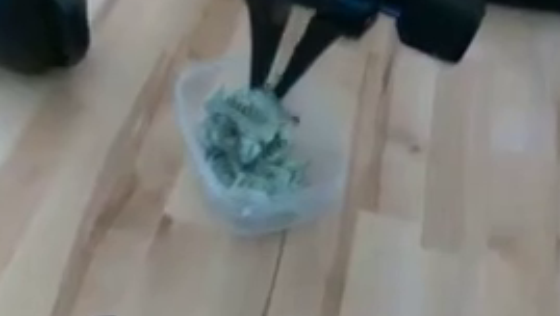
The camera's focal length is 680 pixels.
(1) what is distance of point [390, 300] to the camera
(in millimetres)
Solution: roughly 448 millimetres
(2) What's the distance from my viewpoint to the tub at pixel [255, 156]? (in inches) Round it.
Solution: roughly 20 inches
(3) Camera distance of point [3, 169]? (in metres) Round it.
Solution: roughly 0.48 metres
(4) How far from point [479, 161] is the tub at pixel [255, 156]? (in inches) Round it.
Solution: roughly 7 inches
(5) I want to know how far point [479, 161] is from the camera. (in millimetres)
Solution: roughly 545 millimetres
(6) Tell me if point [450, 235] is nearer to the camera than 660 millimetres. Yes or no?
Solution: yes
